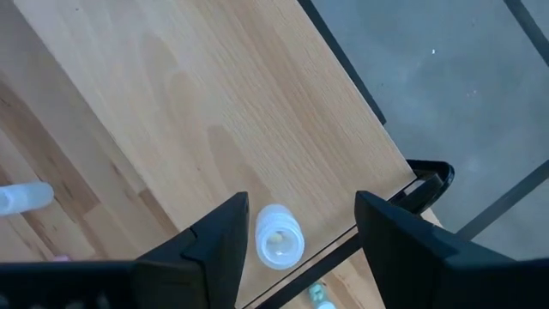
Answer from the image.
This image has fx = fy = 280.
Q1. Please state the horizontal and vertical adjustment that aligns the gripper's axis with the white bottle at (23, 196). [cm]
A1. left by 30.4, down by 9.9

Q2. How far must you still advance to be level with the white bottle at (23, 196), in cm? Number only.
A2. 18.0

